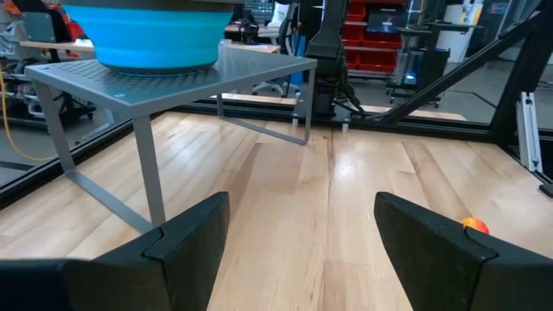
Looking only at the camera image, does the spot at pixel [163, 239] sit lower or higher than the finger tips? Lower
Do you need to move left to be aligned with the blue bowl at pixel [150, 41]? Yes
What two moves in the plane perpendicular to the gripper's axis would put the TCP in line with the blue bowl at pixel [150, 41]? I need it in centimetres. 13.8 centimetres left / 7.0 centimetres up
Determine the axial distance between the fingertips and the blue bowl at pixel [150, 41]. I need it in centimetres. About 20.1 centimetres
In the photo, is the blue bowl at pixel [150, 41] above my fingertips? Yes
